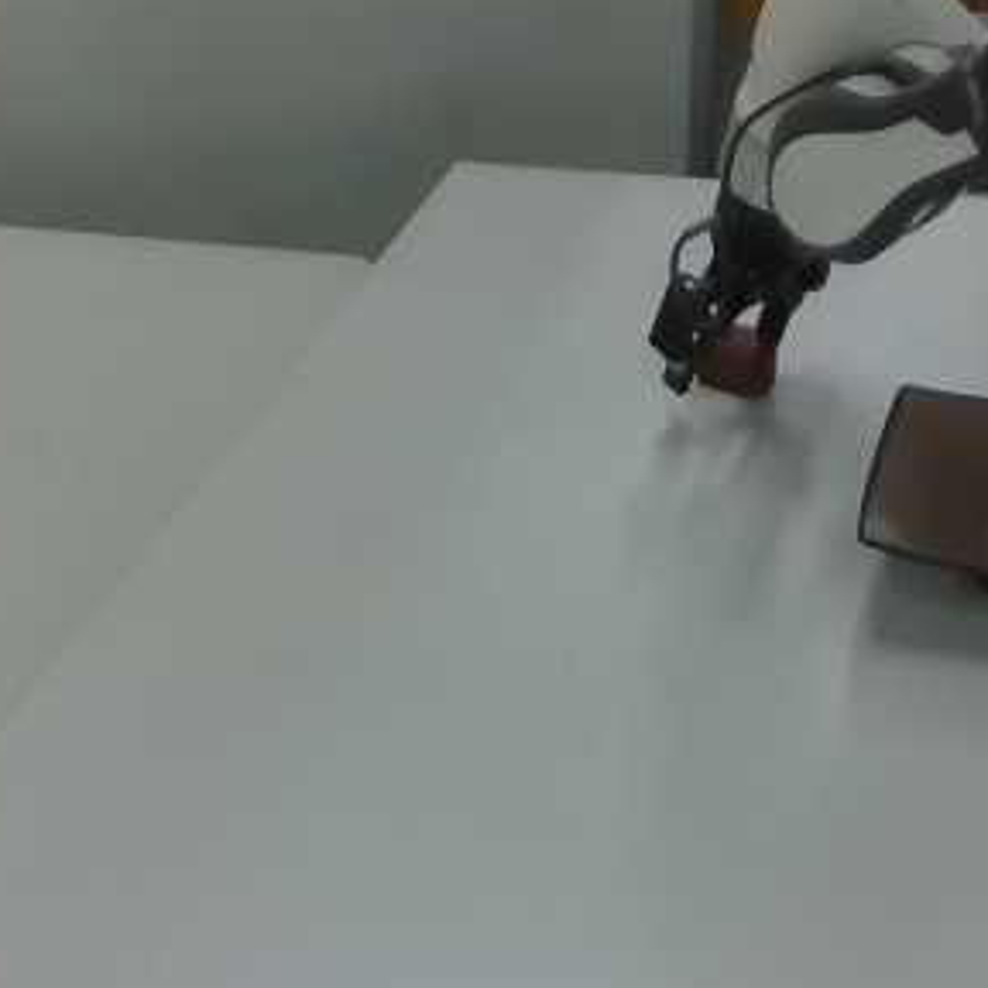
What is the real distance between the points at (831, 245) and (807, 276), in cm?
28.1
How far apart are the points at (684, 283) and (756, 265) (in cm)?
4.9
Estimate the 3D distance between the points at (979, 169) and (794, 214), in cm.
11.8
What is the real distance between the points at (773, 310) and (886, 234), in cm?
31.0
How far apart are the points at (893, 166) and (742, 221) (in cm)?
21.7
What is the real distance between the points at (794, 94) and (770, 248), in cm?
12.4
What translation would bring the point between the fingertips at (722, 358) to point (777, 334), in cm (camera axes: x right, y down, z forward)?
4.2, -1.9, 0.7
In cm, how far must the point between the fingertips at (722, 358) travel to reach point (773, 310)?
5.1
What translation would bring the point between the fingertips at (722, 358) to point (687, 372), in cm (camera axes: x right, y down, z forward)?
-3.2, 1.7, -3.9
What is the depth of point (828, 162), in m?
1.21
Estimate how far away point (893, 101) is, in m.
1.18
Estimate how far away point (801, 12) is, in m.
1.27
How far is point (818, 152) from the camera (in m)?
1.21
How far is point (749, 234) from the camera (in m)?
1.40
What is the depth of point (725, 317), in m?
1.46
